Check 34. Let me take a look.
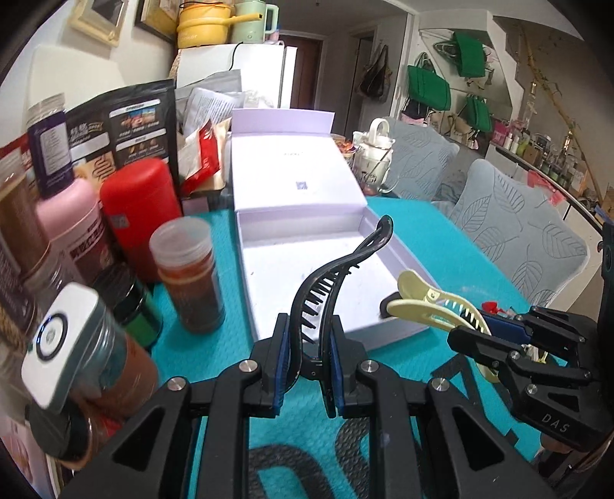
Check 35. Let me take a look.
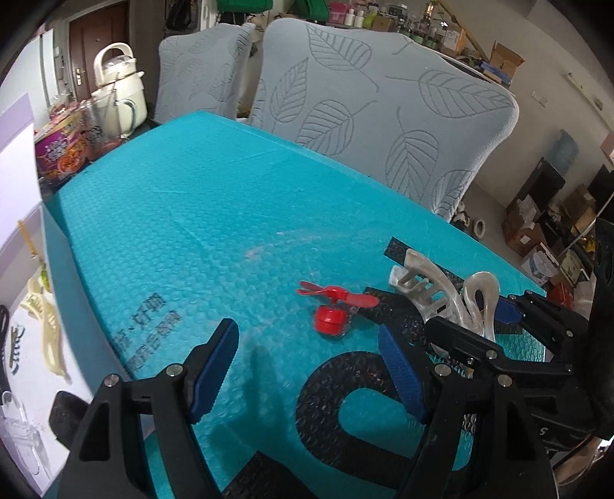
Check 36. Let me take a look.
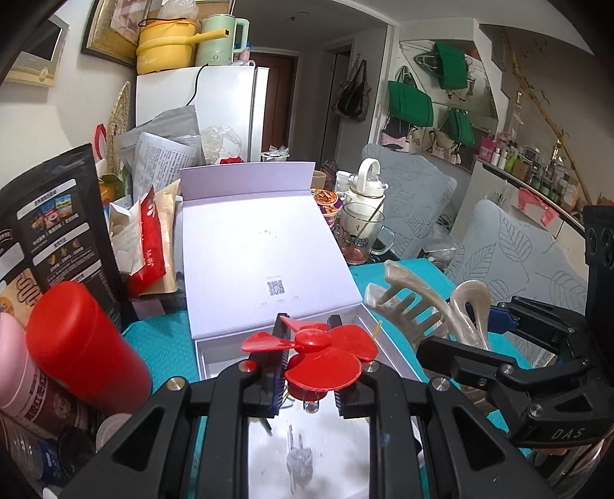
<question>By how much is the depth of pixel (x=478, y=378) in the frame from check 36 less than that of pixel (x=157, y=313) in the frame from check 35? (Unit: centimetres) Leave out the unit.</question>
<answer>6.6</answer>
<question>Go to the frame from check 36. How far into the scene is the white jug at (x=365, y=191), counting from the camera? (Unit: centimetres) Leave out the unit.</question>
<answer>49.6</answer>
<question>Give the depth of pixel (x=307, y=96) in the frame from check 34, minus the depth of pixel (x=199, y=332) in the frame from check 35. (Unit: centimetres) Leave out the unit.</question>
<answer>309.2</answer>
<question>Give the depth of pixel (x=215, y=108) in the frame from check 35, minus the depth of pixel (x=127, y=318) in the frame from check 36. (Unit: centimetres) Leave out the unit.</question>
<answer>21.3</answer>
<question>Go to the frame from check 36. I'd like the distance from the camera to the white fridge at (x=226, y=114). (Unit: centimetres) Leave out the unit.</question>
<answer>72.0</answer>
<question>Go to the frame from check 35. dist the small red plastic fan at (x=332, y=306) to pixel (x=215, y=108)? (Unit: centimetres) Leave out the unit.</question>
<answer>58.6</answer>
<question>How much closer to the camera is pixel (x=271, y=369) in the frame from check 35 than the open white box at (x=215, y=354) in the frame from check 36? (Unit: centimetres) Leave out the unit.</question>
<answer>12.4</answer>
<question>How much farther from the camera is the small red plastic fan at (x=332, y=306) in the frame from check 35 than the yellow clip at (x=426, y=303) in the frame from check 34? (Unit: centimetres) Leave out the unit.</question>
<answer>2.1</answer>
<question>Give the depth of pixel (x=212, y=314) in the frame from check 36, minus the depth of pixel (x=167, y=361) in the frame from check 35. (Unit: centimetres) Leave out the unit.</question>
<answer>12.8</answer>
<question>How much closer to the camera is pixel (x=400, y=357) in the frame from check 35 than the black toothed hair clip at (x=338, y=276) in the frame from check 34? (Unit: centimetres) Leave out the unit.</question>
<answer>2.9</answer>
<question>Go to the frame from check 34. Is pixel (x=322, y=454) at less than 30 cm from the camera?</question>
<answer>yes</answer>
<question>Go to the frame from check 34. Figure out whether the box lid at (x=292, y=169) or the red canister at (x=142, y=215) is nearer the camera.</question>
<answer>red canister</answer>
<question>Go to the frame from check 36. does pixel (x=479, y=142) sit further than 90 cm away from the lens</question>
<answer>yes</answer>
